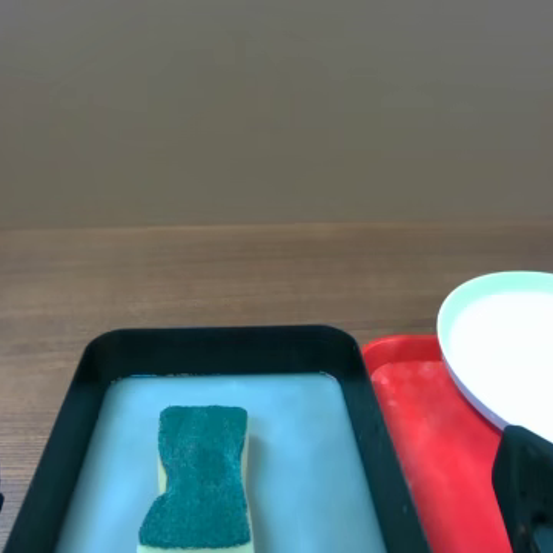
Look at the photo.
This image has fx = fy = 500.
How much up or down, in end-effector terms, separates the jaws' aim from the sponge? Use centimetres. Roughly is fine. down 13 cm
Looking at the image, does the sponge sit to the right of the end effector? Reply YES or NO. NO
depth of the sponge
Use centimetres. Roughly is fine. approximately 24 cm
